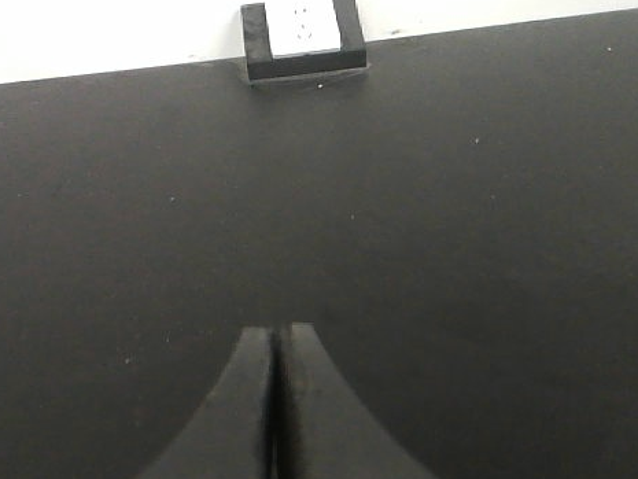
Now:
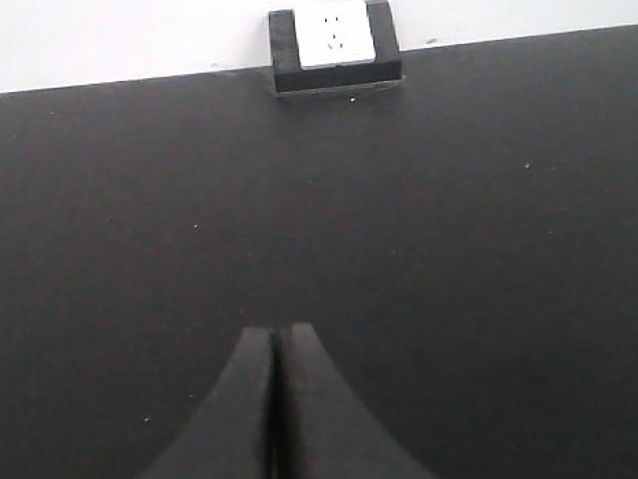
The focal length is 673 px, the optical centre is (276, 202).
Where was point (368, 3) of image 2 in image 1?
out of view
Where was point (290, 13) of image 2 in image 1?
[261, 6]
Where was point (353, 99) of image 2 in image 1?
[320, 85]
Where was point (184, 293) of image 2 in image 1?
[164, 257]
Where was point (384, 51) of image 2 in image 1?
[350, 41]
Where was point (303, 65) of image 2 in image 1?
[274, 54]
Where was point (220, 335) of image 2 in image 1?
[197, 291]
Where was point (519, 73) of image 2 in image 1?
[474, 60]
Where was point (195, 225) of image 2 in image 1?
[174, 199]
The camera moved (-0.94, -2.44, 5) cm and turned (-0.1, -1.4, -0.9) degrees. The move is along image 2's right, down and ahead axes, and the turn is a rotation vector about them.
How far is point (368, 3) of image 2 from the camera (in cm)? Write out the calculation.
Match in image 1: out of view, so can't triangulate
Depth ≈ 79.5 cm
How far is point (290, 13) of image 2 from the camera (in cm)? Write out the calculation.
Match in image 1: (261, 6)
Lens distortion: small
Without the rotation = (261, 6) rotated by (0.1, 1.4, 0.9) degrees = (281, 5)
Disparity in x = 281 - 290 = -9 px, too small to triangulate
Depth ≈ 79.0 cm
